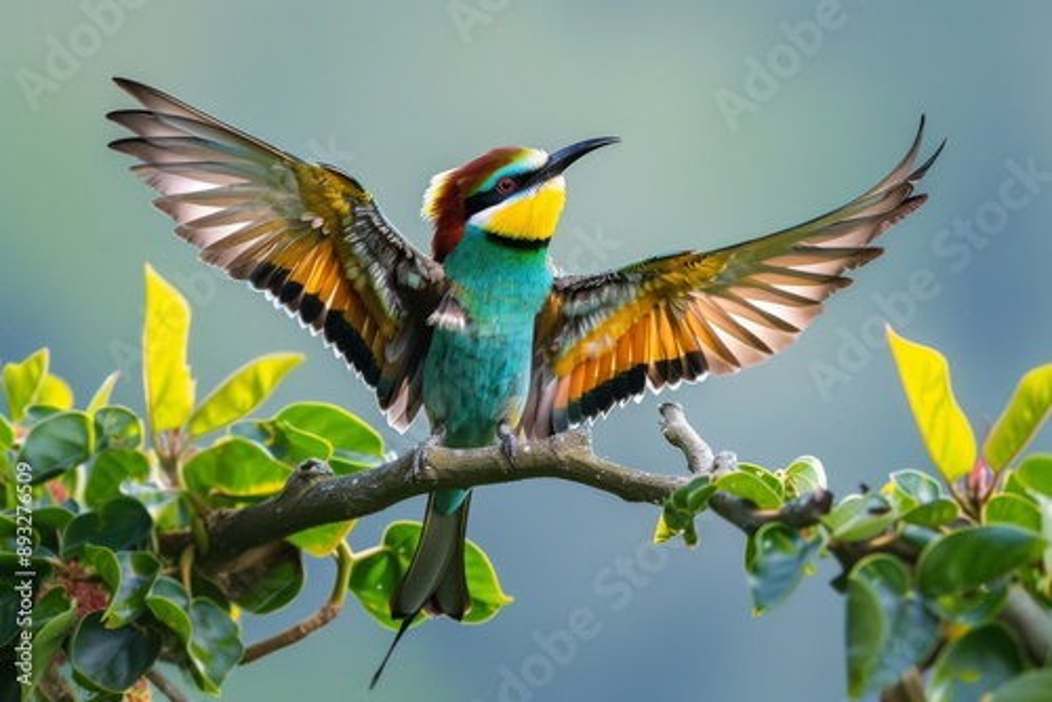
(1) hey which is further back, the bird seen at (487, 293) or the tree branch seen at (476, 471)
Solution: Of the bird seen at (487, 293) and the tree branch seen at (476, 471), the one sitting further away is the bird.
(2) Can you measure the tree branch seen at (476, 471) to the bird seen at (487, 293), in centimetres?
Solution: The actual distance between the tree branch seen at (476, 471) and the bird seen at (487, 293) is close to 24.1 cm.
